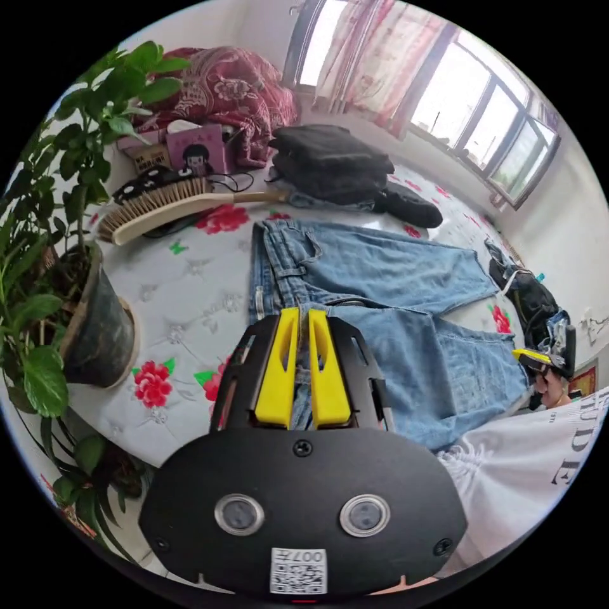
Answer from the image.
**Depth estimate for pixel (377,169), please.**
roughly 0.491 m

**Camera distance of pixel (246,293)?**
roughly 0.366 m

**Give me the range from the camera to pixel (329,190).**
roughly 0.491 m

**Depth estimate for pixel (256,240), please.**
roughly 0.425 m

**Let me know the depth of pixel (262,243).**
roughly 0.417 m

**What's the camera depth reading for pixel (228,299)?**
roughly 0.351 m

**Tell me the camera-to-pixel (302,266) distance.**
roughly 0.378 m

